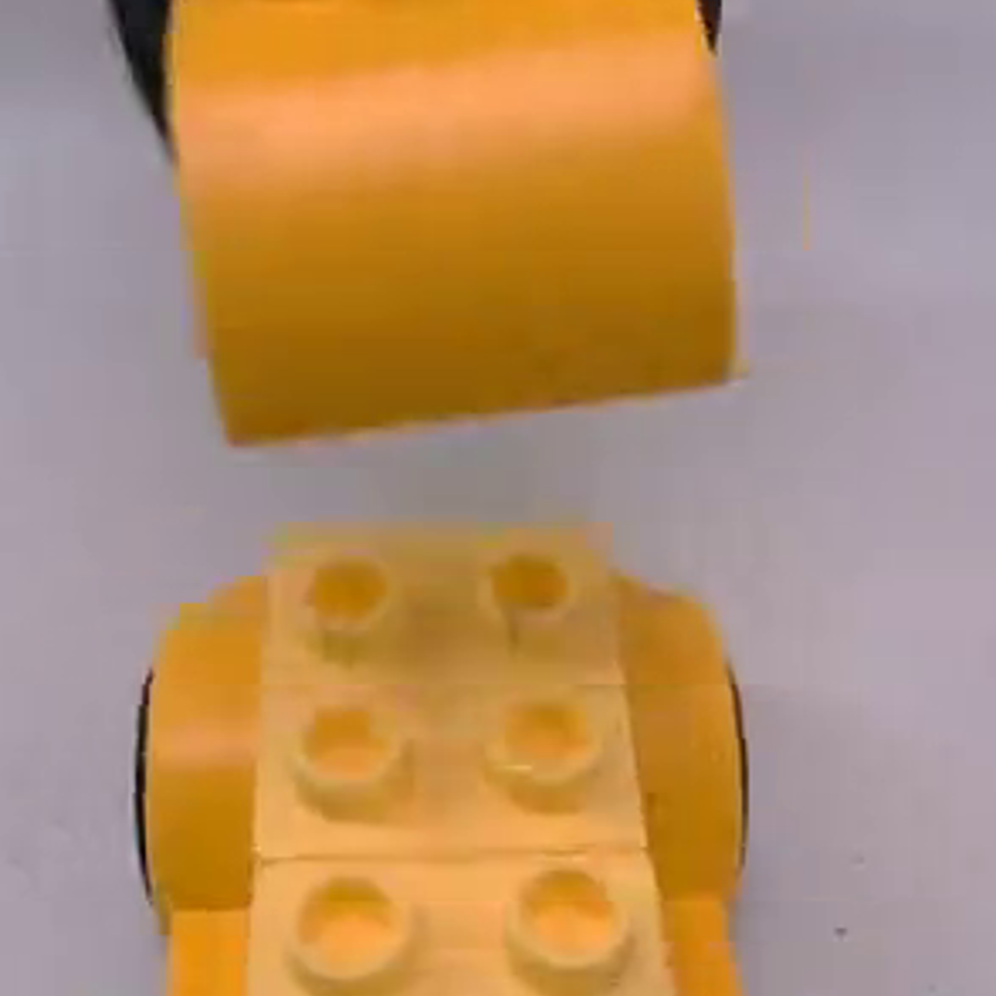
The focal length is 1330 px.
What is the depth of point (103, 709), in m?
0.16
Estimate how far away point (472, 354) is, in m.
0.08
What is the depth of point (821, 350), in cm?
21.2
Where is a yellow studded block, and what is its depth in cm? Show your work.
Location: (452, 143)
Edge pixels: (170, 125), (709, 60)
Apparent span = sqrt((709 - 170)^2 + (125 - 60)^2) = 543 px
Physical span: about 3.1 cm
Depth = focal length * physical span / apparent span = 1330 * 3.1 / 543 = 7.6 cm
